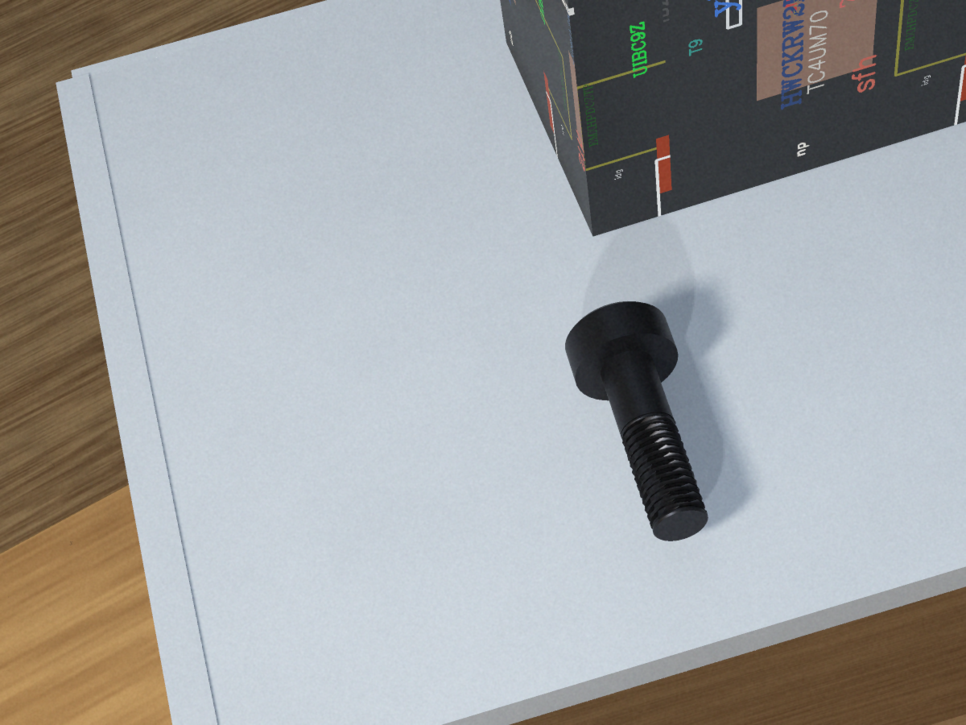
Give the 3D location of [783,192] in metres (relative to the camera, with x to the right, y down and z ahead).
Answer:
(0.070, -0.040, 0.431)

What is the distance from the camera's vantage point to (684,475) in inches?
14.58

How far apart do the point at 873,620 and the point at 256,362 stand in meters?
0.166

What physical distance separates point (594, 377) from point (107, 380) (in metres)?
1.640

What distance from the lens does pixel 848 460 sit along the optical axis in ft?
1.269

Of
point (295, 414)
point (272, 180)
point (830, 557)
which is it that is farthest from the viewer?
point (272, 180)

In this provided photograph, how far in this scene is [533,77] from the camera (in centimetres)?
44.4

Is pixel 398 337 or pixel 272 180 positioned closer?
pixel 398 337

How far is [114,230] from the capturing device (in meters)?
0.448

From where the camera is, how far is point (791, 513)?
1.250 feet

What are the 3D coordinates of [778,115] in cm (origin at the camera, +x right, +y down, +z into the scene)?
(6.7, -5.6, 41.5)

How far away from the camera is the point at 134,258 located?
443mm

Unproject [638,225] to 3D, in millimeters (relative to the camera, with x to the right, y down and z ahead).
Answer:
(36, -32, 431)

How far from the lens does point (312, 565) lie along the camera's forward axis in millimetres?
387

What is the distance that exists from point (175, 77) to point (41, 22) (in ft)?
6.366

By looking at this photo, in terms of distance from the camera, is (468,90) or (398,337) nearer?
(398,337)

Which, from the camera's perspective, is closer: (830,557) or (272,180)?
(830,557)

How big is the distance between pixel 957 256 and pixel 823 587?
91mm

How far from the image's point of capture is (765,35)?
394mm

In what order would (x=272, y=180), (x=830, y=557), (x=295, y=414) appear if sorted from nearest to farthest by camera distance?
(x=830, y=557) → (x=295, y=414) → (x=272, y=180)

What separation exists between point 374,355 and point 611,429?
0.190 ft

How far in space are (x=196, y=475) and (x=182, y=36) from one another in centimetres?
194.8

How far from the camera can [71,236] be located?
2105 mm
